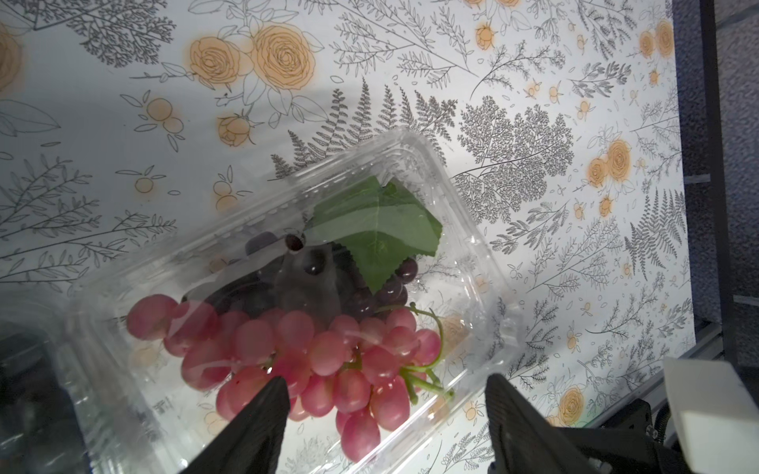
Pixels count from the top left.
What distance lies between the leaf near column 314, row 114 and the tips of the gripper? 16.6 cm away.
